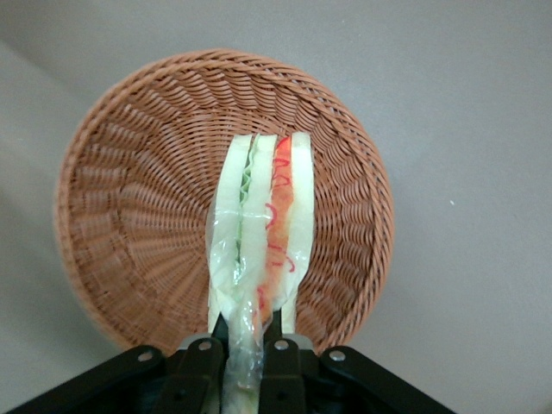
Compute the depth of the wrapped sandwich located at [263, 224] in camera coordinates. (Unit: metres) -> 0.150 metres
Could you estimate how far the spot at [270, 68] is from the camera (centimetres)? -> 25.9 centimetres
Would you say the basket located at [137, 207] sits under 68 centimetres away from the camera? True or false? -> True
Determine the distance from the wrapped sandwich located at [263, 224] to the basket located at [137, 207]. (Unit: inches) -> 8.7 inches
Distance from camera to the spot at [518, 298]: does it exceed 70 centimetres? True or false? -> False
